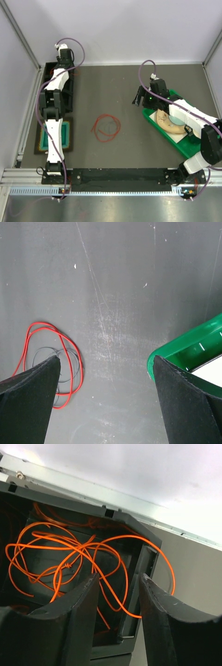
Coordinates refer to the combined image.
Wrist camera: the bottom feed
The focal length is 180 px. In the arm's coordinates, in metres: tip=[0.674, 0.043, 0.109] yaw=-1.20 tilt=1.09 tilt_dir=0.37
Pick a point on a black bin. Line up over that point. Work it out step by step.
Black bin: pixel (149, 564)
Where the gripper would land: (118, 583)
Gap right in the image ≈ 0.033 m
Gap up in the image ≈ 0.017 m
Image right, in the arm's axes = (cos(yaw), sin(yaw)) = (cos(-1.20), sin(-1.20)) = (0.362, -0.932)
Image up, in the arm's axes = (-sin(yaw), cos(yaw)) = (0.932, 0.362)
Move = gap right × image right + gap up × image up = 0.033 × (0.362, -0.932) + 0.017 × (0.932, 0.362) = (0.028, -0.025) m
New position = tip + move = (0.674, 0.043) + (0.028, -0.025) = (0.702, 0.018) m
Length of the move = √(0.028² + (-0.025)²) = 0.038 m
Lined up to begin with (within 0.02 m)? 0.038 ≥ 0.02, so no
